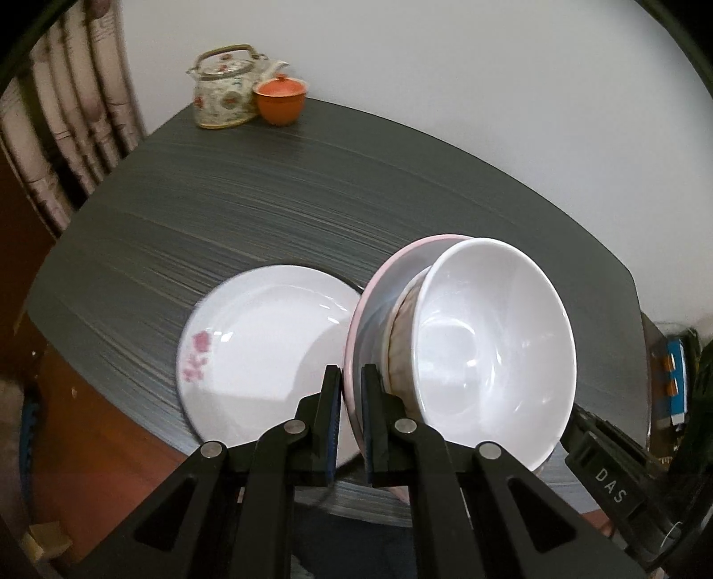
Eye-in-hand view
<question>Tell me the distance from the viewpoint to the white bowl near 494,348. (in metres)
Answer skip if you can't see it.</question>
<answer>approx. 0.154 m</answer>
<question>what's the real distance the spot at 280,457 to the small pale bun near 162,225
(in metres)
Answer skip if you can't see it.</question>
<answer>skip</answer>
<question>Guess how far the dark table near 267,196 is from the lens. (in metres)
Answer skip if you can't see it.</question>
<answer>approx. 0.308 m</answer>
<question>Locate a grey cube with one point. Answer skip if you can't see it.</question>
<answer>skip</answer>
